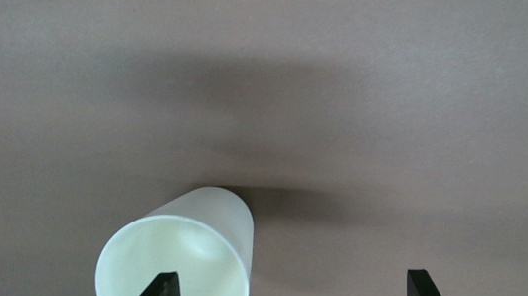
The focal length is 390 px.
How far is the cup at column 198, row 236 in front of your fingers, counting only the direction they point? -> ~10.0 cm.
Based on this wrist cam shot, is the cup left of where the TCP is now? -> Yes.
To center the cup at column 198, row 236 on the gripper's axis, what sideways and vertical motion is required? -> 7.1 cm left, 2.1 cm down.
